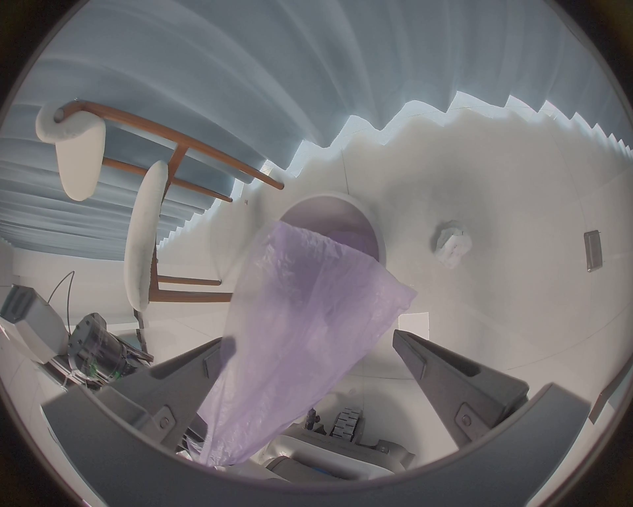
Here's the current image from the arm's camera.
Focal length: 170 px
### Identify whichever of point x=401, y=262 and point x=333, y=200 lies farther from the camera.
point x=401, y=262

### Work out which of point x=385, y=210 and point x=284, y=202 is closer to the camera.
point x=385, y=210

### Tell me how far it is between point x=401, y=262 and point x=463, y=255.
around 16.2 cm

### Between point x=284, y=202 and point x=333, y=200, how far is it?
around 38.9 cm

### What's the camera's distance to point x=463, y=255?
around 34.2 cm

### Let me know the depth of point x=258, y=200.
around 70.2 cm

